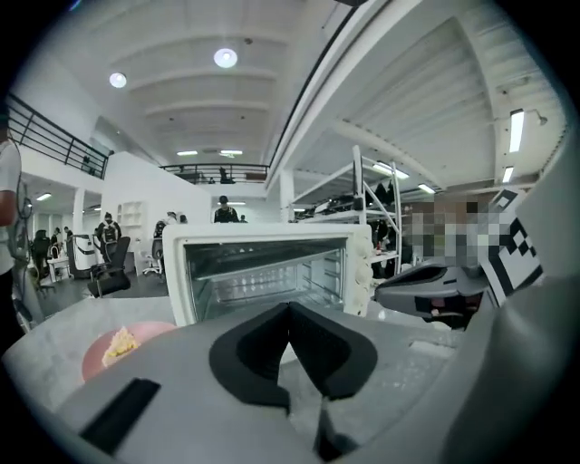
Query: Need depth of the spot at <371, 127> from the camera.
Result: It's about 5.6 feet away.
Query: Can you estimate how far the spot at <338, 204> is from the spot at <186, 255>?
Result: I get 4.9 feet.
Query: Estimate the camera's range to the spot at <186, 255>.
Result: The spot at <186, 255> sits about 0.6 feet away.
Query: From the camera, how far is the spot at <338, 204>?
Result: It's about 4.7 feet away.
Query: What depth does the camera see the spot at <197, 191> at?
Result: Somewhere near 10.6 feet.
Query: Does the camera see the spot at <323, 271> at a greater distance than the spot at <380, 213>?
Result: No
